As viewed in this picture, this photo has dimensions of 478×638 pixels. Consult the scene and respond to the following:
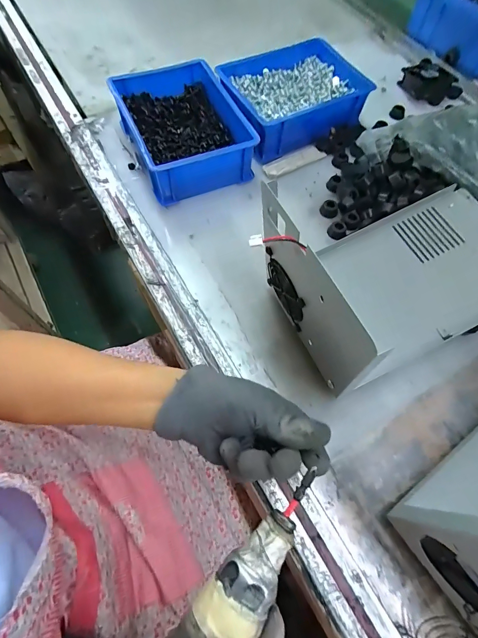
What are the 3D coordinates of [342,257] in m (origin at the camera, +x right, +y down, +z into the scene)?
(0.119, -0.071, 0.392)

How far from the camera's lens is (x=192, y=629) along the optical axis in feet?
0.66

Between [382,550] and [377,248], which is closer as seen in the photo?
[382,550]

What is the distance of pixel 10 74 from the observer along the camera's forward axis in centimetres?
127.1

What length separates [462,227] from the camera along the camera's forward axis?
0.40 meters

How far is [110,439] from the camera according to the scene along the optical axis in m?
0.41

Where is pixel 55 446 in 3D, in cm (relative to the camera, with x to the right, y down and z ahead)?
(-20.8, 14.4, 39.2)

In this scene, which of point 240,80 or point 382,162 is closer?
point 382,162

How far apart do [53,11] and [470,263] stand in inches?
40.62

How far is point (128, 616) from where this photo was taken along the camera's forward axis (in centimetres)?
30.9

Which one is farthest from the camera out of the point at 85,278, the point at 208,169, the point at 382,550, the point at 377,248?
the point at 85,278

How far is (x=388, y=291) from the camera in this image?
14.82 inches

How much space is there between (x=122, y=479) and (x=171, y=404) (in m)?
0.16

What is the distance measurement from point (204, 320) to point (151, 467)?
18.2 cm

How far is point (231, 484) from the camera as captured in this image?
40.3cm

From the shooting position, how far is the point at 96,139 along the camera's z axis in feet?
1.72

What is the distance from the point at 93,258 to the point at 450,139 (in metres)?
1.28

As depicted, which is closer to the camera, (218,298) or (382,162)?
(218,298)

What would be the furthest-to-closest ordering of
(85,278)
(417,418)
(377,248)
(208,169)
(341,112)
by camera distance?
(85,278) > (341,112) > (208,169) > (377,248) > (417,418)

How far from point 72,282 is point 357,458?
1.41m

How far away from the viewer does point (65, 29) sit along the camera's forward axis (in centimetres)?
88.2

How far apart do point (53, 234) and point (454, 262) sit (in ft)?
4.43

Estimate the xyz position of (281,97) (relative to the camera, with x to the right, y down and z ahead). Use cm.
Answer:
(6.4, -33.3, 52.0)
